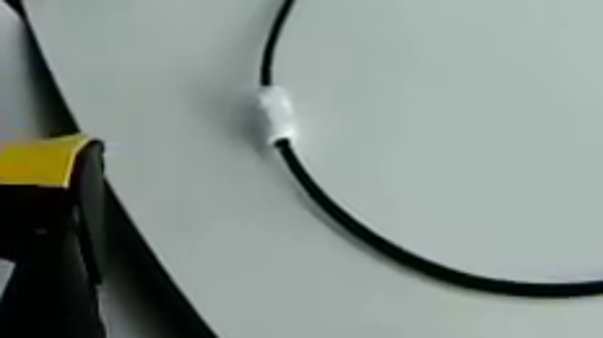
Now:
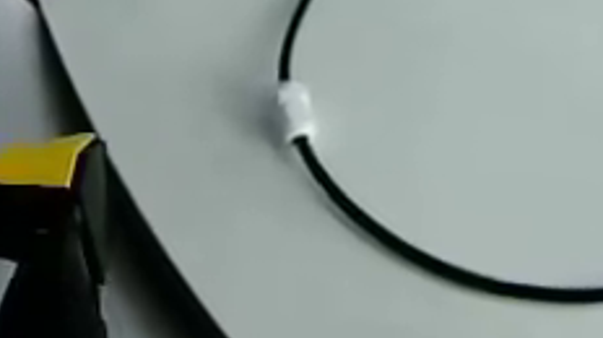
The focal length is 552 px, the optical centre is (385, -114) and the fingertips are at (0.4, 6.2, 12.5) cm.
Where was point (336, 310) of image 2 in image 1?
[321, 308]
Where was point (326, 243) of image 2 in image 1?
[310, 243]
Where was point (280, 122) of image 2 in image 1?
[262, 126]
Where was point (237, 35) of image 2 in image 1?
[219, 42]
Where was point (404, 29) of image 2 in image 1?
[382, 36]
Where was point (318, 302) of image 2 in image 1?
[303, 300]
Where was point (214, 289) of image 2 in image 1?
[202, 291]
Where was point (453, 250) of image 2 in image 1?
[433, 249]
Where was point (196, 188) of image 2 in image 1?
[182, 191]
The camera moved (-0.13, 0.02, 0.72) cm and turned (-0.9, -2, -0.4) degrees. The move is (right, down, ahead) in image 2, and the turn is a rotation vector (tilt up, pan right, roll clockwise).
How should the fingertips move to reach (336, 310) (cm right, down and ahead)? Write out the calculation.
Same point in image 1: (321, 308)
Lens distortion: large, but it mostly cancels out here
Corrected for the turn = (321, 308) rotated by (0.9, 2, 0.4) degrees = (338, 293)
Disparity in y = 293 − 310 = -17 px
Pixels from centre = 293 − (-114) = 407 px
Depth = (focal length × move down − pixels from centre × move ahead) ÷ disparity = (552 × 0.02 − 407 × 0.72) ÷ (-17) = (11.04 − 293.04) ÷ (-17) = -282 ÷ (-17) = 16.6 cm
Right of the camera ≈ -1.9 cm
Down from the camera ≈ 16.4 cm
From the fingertips = (right, down, depth) − fingertips = (-1.9, 16.4, 16.6) − (0.4, 6.2, 12.5) = (-2.3, 10.2, 4.1) cm
Between the fingers? no
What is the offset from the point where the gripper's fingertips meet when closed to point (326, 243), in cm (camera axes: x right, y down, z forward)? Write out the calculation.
Same point in image 1: (310, 243)
Lens distortion: too large to triangulate
Depth ≈ 19.0 cm
Right of the camera ≈ -2.4 cm
Down from the camera ≈ 14.5 cm
From the fingertips = (right, down, depth) − fingertips = (-2.4, 14.5, 19.0) − (0.4, 6.2, 12.5) = (-2.8, 8.3, 6.5) cm
Between the fingers? no
